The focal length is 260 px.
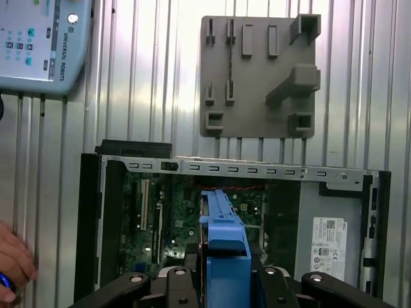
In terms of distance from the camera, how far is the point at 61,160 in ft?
1.511

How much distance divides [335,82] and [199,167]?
346 mm

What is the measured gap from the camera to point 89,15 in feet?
1.394

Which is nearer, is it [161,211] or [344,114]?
[161,211]

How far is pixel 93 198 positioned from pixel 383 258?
0.345 m

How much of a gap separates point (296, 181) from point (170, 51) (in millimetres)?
318

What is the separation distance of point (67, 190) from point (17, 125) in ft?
0.488

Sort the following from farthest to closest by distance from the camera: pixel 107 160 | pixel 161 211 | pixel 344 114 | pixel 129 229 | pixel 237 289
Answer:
pixel 344 114 → pixel 129 229 → pixel 161 211 → pixel 107 160 → pixel 237 289

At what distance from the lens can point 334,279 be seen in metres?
0.108

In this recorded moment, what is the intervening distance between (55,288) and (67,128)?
0.962 ft

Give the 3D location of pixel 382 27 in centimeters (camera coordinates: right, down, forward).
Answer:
(33.6, -24.3, 47.5)

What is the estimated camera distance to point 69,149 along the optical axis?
461mm

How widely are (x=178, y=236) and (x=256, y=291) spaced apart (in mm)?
344

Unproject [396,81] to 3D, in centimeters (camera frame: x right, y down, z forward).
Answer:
(36.3, -14.3, 47.5)

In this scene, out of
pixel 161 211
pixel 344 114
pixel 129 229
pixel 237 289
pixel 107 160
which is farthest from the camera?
pixel 344 114

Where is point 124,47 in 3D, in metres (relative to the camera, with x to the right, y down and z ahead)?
(-0.145, -0.200, 0.462)

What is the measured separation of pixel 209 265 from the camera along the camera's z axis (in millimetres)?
124

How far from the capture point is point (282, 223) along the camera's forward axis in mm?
365

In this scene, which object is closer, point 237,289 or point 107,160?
point 237,289

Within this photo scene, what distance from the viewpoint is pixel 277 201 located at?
396mm

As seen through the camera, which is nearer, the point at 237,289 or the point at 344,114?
the point at 237,289

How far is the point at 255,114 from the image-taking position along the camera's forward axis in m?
0.460

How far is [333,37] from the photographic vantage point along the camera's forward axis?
18.60 inches
